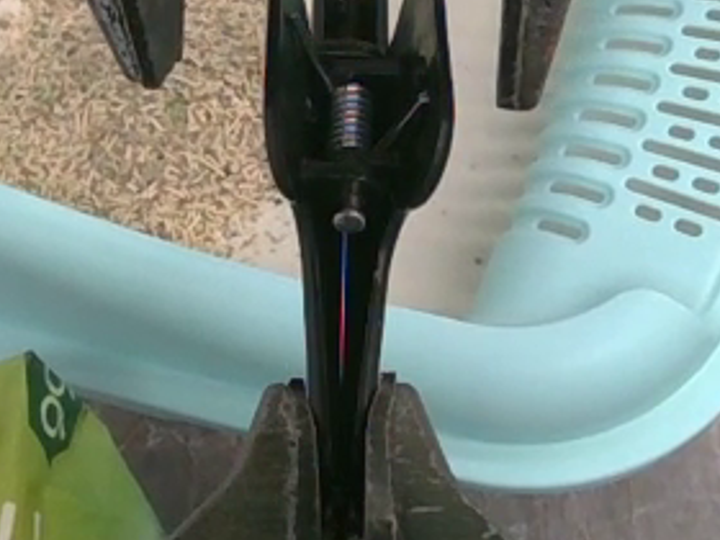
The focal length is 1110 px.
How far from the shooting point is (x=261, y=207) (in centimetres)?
45.3

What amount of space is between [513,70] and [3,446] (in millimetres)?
162

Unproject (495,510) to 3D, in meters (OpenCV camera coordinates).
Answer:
(0.049, 0.088, 0.408)

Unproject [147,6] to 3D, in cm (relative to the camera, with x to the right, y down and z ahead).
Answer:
(-2.6, -3.2, 13.5)

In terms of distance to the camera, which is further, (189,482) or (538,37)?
(189,482)

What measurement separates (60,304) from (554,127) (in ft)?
0.529

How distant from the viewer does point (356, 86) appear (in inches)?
5.72

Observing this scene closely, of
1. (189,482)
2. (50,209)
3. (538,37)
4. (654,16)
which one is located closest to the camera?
(538,37)

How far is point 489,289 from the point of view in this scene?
0.339 metres

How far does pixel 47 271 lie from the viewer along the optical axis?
309mm

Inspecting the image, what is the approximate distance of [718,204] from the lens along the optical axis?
1.050 feet

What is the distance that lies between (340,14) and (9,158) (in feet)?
1.128

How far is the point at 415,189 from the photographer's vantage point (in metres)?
0.142

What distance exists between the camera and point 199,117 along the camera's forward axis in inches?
18.02

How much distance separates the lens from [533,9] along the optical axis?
0.127 metres

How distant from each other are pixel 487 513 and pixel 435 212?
0.389 feet

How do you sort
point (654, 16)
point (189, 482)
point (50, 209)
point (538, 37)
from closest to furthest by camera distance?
point (538, 37), point (50, 209), point (654, 16), point (189, 482)

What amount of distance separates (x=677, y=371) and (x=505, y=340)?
4.9 cm

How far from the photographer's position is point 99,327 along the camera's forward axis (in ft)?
1.078

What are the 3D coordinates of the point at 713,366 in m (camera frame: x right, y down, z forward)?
(0.100, 0.027, 0.315)
